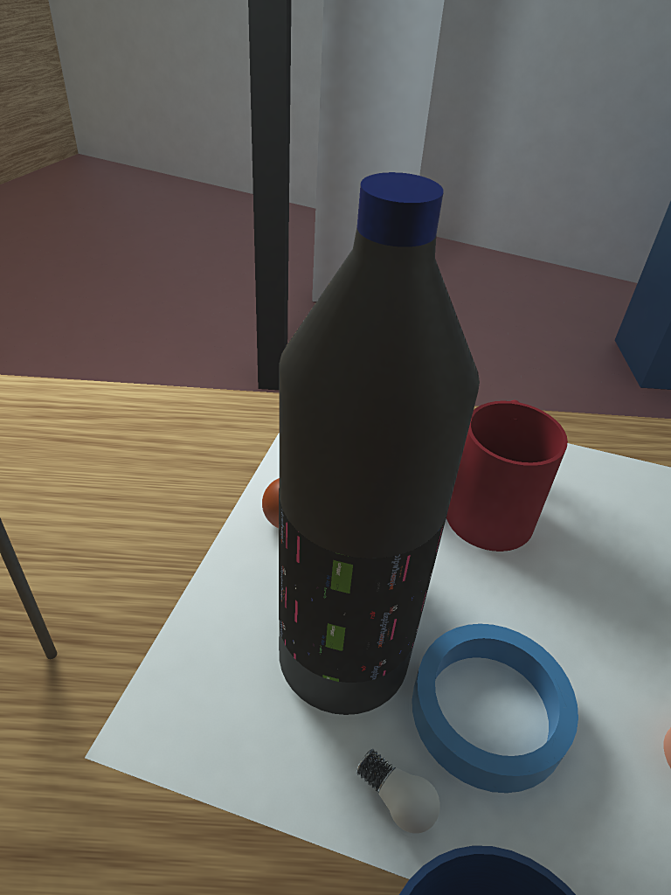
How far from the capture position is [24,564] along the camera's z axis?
1.565 ft

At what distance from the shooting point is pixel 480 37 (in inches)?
95.93

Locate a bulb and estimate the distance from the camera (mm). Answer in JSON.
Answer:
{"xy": [401, 793], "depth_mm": 349}

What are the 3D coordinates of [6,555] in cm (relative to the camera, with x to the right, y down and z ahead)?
(-17.9, 5.9, 35.2)

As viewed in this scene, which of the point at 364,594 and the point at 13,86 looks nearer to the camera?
the point at 364,594

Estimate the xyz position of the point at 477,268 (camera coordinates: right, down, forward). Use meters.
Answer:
(0.604, -0.760, 2.746)

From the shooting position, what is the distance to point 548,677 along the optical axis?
0.409 m

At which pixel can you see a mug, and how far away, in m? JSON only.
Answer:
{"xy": [502, 486], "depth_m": 0.467}

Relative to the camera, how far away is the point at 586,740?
40.2cm

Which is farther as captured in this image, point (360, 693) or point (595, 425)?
point (595, 425)

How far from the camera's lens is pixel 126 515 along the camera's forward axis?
51.8cm

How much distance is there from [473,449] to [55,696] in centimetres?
32.2

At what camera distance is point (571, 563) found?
20.00 inches

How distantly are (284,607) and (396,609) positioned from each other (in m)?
0.070

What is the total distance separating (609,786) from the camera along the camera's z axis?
38.3cm

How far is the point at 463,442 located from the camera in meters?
0.286

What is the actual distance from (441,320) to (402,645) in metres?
0.204

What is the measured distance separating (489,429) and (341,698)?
0.795 ft

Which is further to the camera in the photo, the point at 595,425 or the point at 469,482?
the point at 595,425
